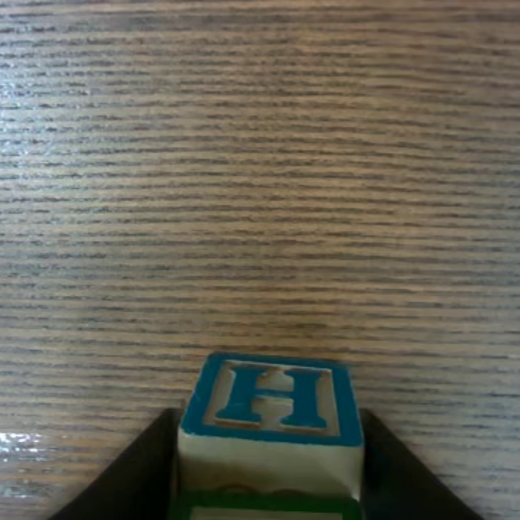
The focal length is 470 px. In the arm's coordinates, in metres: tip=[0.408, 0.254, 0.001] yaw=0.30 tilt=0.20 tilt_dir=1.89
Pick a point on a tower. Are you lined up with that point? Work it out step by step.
Tower: at (270, 421)
Spot straight below the gripper: (267, 431)
Error right in the picture ≈ 0.000 m
Error up in the picture ≈ 0.011 m
Picture right, in the arm's axes = (cos(yaw), sin(yaw)) = (cos(0.30), sin(0.30)) = (0.955, 0.296)
Picture up, in the arm's axes = (-sin(yaw), cos(yaw)) = (-0.296, 0.955)
Move = error right × picture right + error up × picture up = 0.000 × (0.955, 0.296) + 0.011 × (-0.296, 0.955) = (-0.003, 0.011) m
Goal = tip + move = (0.408, 0.254) + (-0.003, 0.011) = (0.405, 0.265) m
Distance to move = √((-0.003)² + 0.011²) = 0.011 m
Lined up (within 0.02 m)? 0.011 < 0.02, so yes
